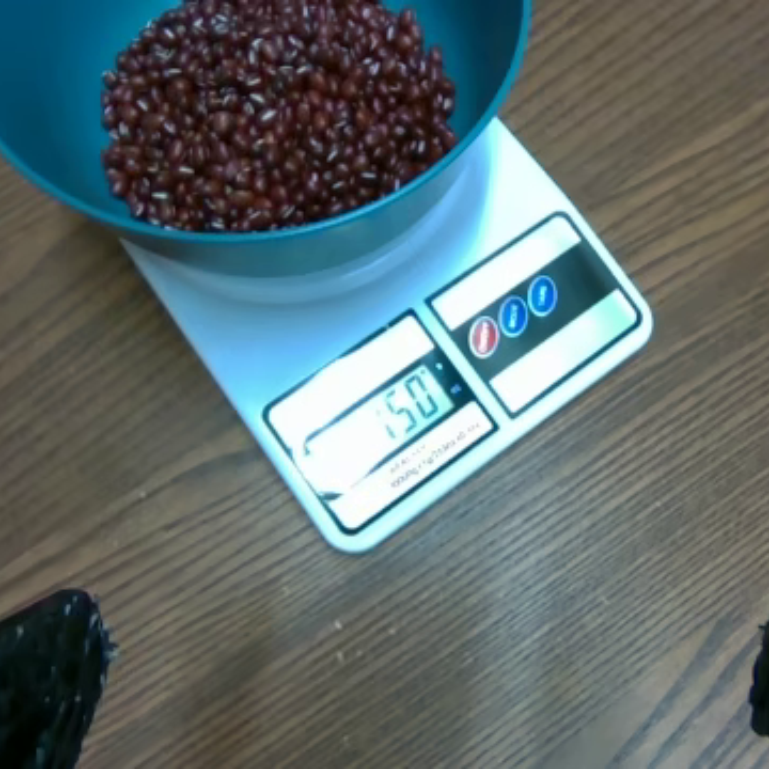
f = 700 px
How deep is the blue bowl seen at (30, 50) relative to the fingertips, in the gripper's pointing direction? ~17.2 cm
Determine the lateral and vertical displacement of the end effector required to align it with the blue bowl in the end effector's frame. Left by 13.1 cm, then up by 7.2 cm
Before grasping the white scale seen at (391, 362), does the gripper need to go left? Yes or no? Yes
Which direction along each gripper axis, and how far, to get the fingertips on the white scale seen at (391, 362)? Left by 1.9 cm, then down by 3.2 cm, then forward by 16.3 cm
